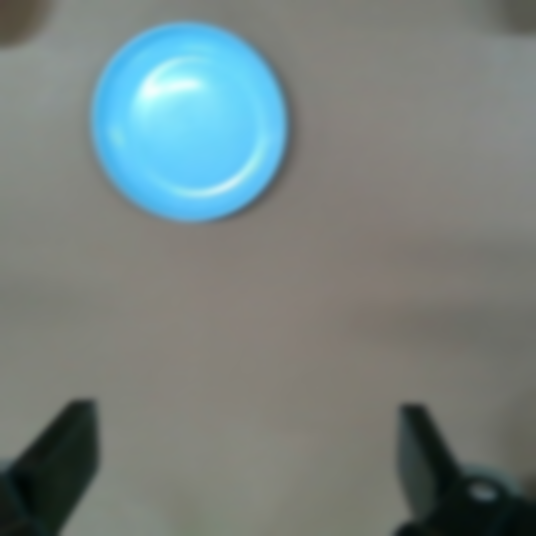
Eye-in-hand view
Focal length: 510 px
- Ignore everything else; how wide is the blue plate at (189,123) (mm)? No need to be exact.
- 202 millimetres
